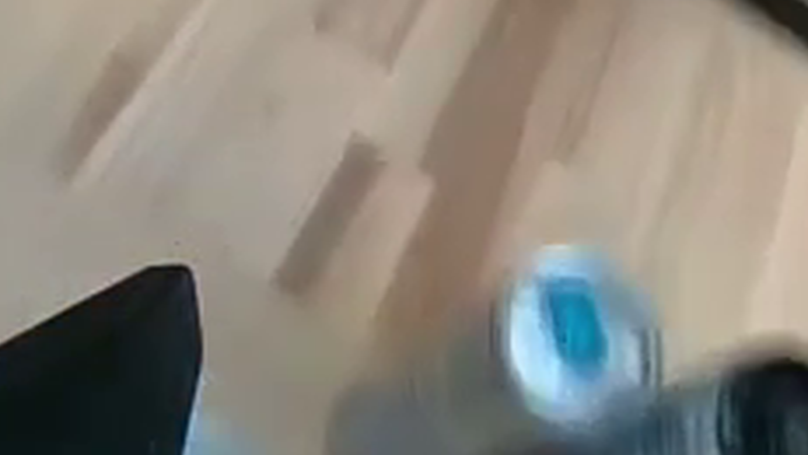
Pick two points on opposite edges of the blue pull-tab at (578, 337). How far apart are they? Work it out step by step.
True span ~ 2.7 cm
Edges: (565, 278), (587, 377)
Apparent span = sqrt((587 - 565)**2 + (377 - 278)**2) = 101 px
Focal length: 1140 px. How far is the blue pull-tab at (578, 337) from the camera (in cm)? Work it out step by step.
Distance = focal length * true span / apparent span = 1140 * 2.7 / 101 = 30.5 cm
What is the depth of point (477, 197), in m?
0.53
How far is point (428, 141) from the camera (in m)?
0.53
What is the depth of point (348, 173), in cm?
50.1
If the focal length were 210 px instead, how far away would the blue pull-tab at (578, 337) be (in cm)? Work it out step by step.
Distance = focal length * true span / apparent span = 210 * 2.7 / 101 = 5.6 cm
